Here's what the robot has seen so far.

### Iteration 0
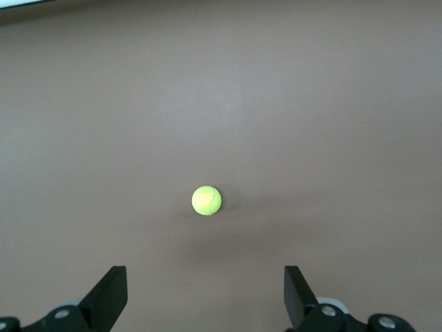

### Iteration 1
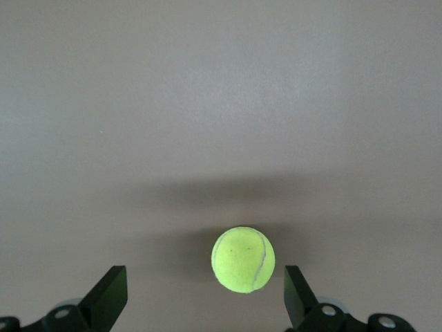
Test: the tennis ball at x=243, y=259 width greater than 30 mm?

Yes.

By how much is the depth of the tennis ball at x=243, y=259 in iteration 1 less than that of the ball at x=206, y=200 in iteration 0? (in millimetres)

322

